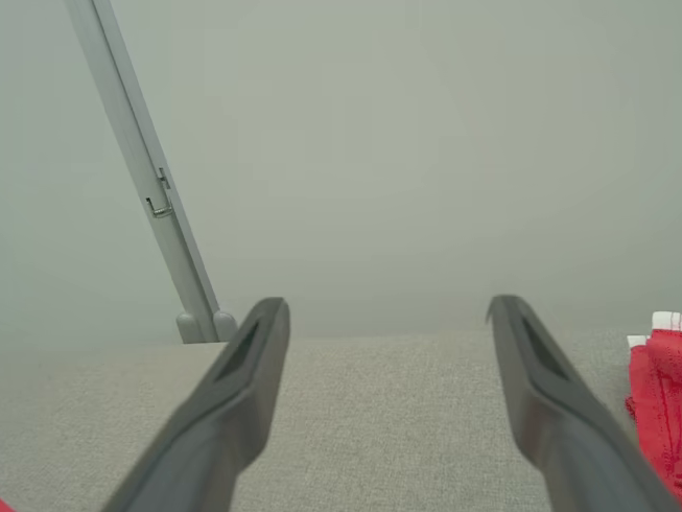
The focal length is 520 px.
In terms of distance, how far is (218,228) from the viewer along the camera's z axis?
0.802 meters

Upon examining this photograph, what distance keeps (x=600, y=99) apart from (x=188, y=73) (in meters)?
0.518

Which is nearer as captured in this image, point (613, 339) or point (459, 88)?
point (613, 339)

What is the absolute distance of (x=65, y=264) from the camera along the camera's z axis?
0.911m

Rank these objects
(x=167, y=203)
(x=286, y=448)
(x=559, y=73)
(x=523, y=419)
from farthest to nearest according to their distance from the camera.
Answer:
(x=167, y=203), (x=559, y=73), (x=286, y=448), (x=523, y=419)

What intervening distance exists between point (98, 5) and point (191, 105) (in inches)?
6.79

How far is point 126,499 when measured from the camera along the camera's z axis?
0.221 ft

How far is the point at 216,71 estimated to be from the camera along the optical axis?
0.695 m

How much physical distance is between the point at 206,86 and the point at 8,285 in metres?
0.578

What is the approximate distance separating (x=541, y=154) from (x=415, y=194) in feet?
0.537

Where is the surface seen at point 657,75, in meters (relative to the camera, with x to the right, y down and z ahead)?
(0.335, -0.191, 0.525)

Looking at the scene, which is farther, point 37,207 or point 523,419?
point 37,207

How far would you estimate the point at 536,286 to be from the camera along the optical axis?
670 millimetres

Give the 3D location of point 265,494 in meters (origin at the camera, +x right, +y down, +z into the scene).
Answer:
(-0.046, 0.147, 0.316)

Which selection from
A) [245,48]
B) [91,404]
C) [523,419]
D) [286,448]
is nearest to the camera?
[523,419]

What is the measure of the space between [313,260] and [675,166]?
1.571 feet

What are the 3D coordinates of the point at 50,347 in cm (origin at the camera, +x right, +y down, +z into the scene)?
(-55.8, 17.7, 101.7)

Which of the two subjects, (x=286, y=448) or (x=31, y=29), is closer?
(x=286, y=448)

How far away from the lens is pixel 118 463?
0.377 meters

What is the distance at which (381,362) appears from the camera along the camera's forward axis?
426mm

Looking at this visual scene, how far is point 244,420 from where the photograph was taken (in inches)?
3.32

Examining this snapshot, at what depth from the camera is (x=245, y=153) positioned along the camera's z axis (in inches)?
28.84

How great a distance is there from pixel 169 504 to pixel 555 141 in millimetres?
611
